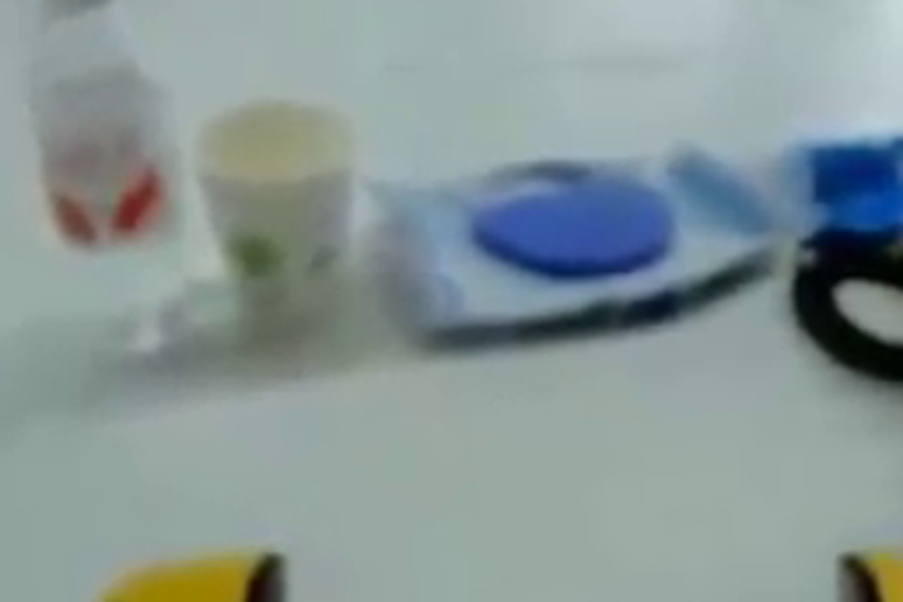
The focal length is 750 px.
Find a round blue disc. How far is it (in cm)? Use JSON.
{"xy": [582, 222], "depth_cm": 37.4}
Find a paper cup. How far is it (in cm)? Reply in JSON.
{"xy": [271, 159], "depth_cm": 27.6}
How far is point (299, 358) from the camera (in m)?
0.289
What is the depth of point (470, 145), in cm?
45.1
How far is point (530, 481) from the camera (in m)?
0.259
